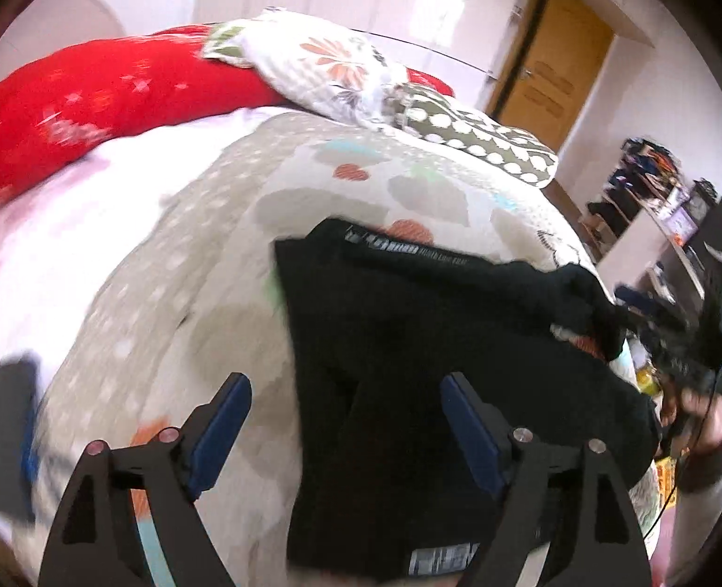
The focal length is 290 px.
1. Distance, the spot at (483, 338) to the spot at (327, 482)? Give it in inches. A rough figure will do.
roughly 7 inches
2. Camera distance of the spot at (426, 417)? Give it in inches. A rough figure will do.
roughly 7 inches
3. Find the distance between the spot at (357, 349) and the spot at (106, 337). Give it in inches. A rough figure will do.
roughly 8 inches
